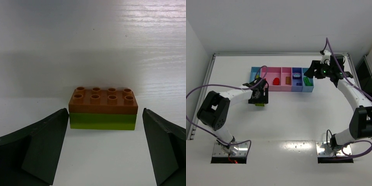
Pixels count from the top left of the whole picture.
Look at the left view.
Query: What depth does the camera see the yellow-green brick at (102, 121) at? (Unit: centimetres) Leave out the unit.
Result: 14.6
